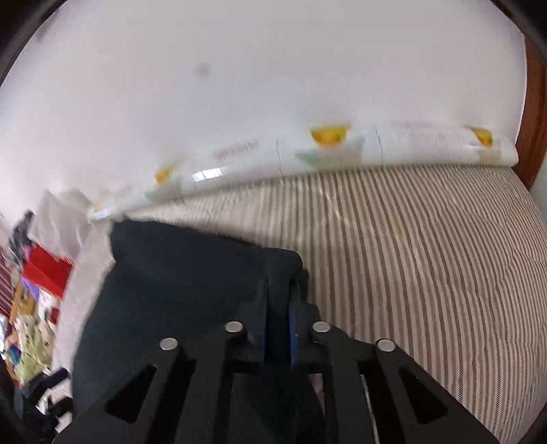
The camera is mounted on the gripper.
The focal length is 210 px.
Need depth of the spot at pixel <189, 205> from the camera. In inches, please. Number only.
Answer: 11.3
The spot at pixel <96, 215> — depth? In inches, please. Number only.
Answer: 13.3
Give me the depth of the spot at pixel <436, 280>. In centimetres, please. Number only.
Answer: 15.1
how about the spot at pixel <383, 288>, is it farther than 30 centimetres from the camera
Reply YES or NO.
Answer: NO
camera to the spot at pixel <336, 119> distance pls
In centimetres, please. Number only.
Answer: 21.7
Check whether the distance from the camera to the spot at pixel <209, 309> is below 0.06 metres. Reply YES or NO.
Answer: NO
